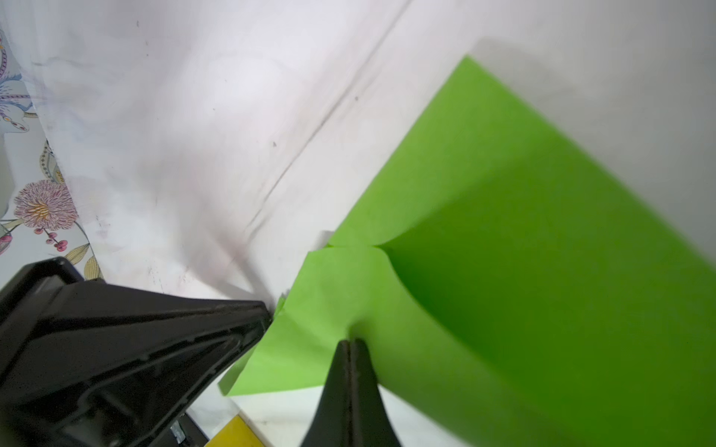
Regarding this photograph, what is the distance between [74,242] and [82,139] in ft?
1.256

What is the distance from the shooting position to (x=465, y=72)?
5.0 centimetres

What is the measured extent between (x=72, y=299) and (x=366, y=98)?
0.135 meters

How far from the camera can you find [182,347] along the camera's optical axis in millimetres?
103

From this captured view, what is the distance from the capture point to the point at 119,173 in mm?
217

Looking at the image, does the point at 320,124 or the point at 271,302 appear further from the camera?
the point at 271,302

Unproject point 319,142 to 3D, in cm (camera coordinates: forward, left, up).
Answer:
(7.7, 0.9, 2.0)

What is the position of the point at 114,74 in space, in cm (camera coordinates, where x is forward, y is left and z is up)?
(16.2, 15.3, 8.4)

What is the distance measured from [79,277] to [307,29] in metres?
0.162

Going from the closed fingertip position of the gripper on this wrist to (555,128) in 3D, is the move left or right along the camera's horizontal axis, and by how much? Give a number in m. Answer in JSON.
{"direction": "right", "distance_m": 0.039}

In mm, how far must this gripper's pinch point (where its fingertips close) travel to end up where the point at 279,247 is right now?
48

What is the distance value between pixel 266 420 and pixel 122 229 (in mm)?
249

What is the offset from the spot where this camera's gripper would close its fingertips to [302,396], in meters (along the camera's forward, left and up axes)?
(0.039, 0.024, -0.042)

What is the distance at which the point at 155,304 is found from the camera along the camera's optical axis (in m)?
0.107

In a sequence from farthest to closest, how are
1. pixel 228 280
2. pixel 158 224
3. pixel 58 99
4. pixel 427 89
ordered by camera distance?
pixel 58 99 → pixel 158 224 → pixel 228 280 → pixel 427 89

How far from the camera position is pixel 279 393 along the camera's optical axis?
0.150 m

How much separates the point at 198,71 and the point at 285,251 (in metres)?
0.079

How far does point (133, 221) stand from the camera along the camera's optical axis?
0.770ft

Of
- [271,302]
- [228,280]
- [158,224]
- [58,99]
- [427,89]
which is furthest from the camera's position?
[58,99]

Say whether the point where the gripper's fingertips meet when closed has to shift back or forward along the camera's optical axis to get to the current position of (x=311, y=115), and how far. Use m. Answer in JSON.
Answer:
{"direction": "back", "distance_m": 0.018}

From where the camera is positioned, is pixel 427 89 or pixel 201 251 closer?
pixel 427 89

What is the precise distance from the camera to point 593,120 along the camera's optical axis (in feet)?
0.139

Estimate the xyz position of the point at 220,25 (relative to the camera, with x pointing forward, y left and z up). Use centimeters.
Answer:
(8.8, 4.6, 6.2)

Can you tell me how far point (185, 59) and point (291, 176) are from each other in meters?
0.073

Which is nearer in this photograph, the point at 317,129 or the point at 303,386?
the point at 317,129

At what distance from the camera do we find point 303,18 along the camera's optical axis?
68 mm

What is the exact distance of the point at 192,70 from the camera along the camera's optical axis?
4.21 inches
